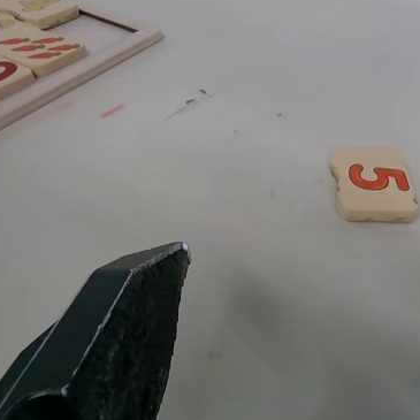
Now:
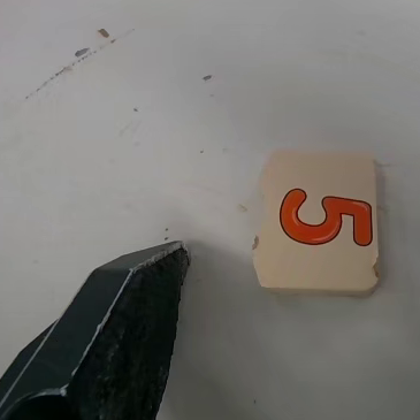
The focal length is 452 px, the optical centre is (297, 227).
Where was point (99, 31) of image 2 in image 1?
[200, 90]
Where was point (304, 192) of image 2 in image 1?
[361, 165]
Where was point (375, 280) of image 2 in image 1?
[416, 206]
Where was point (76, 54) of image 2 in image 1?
[186, 102]
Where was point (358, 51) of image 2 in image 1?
[374, 100]
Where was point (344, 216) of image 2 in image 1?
[389, 177]
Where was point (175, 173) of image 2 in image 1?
[272, 160]
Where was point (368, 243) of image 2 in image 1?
[407, 189]
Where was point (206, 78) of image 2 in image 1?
[280, 114]
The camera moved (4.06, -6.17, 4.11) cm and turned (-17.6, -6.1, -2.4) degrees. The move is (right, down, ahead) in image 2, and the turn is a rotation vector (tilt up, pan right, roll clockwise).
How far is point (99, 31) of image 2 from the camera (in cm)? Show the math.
Same point in image 1: (200, 90)
Lens distortion: small
With the camera's turn undone = (200, 90) rotated by (17.6, 6.1, 2.4) degrees = (248, -83)
Disparity in x = 248 − 99 = 149 px
Pixels from centre = 248 − 297 = -49 px
Depth = (focal length × move right − pixels from centre × move ahead) / disparity = (452 × 4.06 − (-49) × 4.11) / 149 = (1835.12 − (-201.39)) / 149 = 2036.51 / 149 = 13.7 cm
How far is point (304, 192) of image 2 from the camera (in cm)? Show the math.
Same point in image 1: (361, 165)
Lens distortion: small
With the camera's turn undone = (361, 165) rotated by (17.6, 6.1, 2.4) degrees = (426, 13)
Disparity in y = 13 − 192 = -179 px
Pixels from centre = 13 − 227 = -214 px
Depth = (focal length × move down − pixels from centre × move ahead) / disparity = (452 × (-6.17) − (-214) × 4.11) / (-179) = (-2788.84 − (-879.54)) / (-179) = -1909.3 / (-179) = 10.7 cm
